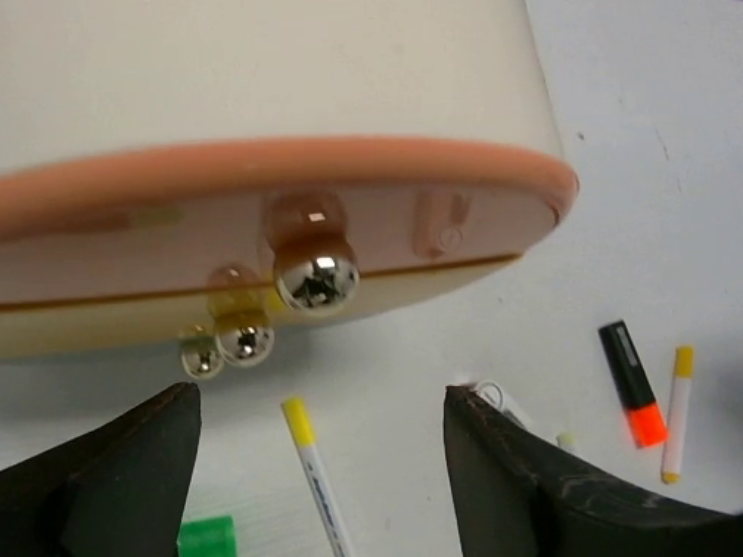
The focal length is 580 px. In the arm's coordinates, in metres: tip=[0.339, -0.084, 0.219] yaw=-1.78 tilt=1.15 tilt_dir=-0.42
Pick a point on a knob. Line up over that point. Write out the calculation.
Knob: pixel (243, 333)
Where the gripper would land: (177, 432)
Error right in the image ≈ -0.002 m
Error up in the image ≈ 0.029 m
Image right, in the arm's axes = (cos(yaw), sin(yaw)) = (cos(-1.78), sin(-1.78)) = (-0.208, -0.978)
Image up, in the arm's axes = (-sin(yaw), cos(yaw)) = (0.978, -0.208)
Move = error right * image right + error up * image up = -0.002 * (-0.208, -0.978) + 0.029 * (0.978, -0.208) = (0.029, -0.004) m
Target = tip + move = (0.339, -0.084) + (0.029, -0.004) = (0.368, -0.088) m
Distance to move = sqrt(0.029^2 + (-0.004)^2) = 0.029 m
Lined up before the move (within 0.02 m)? 0.029 >= 0.02, so no
